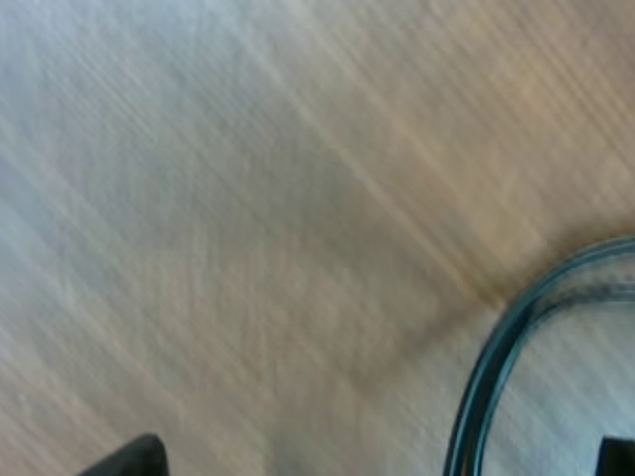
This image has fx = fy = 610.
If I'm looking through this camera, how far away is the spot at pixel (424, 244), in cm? 12.2 centimeters.
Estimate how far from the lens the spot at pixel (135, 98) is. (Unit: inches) 4.9 inches.
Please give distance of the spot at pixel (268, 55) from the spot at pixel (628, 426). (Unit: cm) 10.8 centimeters.
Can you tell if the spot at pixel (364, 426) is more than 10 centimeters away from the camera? Yes.
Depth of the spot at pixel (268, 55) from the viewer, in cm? 11.8 centimeters.
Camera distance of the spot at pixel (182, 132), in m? 0.124 meters.
